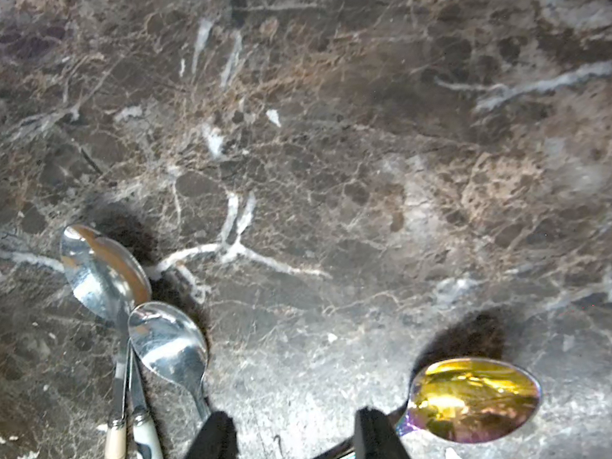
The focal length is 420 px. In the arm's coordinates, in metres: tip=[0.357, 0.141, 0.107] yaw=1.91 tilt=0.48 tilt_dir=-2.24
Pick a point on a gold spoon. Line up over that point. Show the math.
Gold spoon: pixel (475, 399)
Where the gripper would land: (348, 296)
Offset right in the picture ≈ 0.051 m
Offset up in the picture ≈ -0.030 m
Picture right, in the arm's axes = (cos(yaw), sin(yaw)) = (cos(1.91), sin(1.91)) = (-0.333, 0.943)
Picture up, in the arm's axes = (-sin(yaw), cos(yaw)) = (-0.943, -0.333)
Move = offset right * picture right + offset up * picture up = 0.051 * (-0.333, 0.943) + (-0.030) * (-0.943, -0.333) = (0.011, 0.058) m
Target = tip + move = (0.357, 0.141) + (0.011, 0.058) = (0.368, 0.199) m
Length of the move = sqrt(0.011^2 + 0.058^2) = 0.059 m
Lined up already (within 0.02 m)? 0.059 >= 0.02, so no
